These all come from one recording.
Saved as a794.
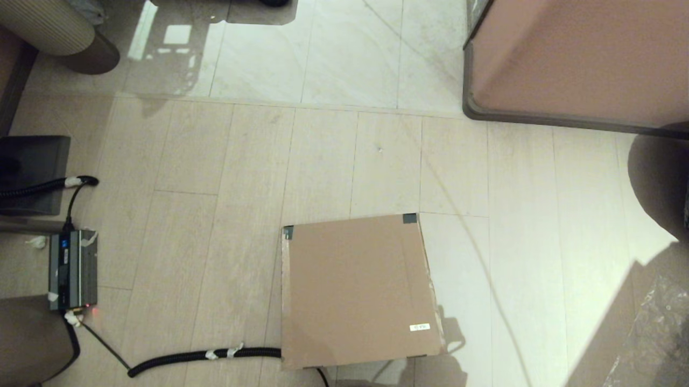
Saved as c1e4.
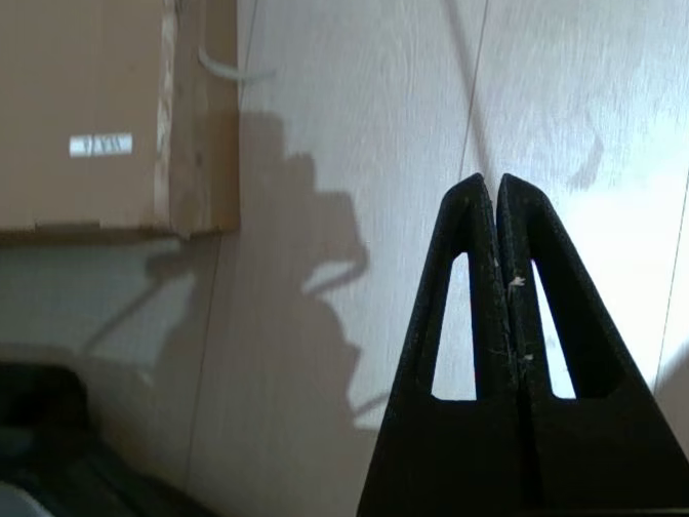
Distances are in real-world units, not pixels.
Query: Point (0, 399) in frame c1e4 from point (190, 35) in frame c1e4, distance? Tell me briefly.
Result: I'd say 31.5 cm.
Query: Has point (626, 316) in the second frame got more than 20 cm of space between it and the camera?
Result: yes
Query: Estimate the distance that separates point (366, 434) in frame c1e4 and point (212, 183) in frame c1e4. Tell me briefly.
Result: Straight line: 26.4 cm.
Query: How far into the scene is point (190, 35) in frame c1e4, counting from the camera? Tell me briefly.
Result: 49.8 cm.
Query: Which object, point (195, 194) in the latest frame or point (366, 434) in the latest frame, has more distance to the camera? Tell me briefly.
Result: Point (366, 434) in the latest frame is the farther one.
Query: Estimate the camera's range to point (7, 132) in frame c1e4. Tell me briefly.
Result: It's about 48.5 cm away.
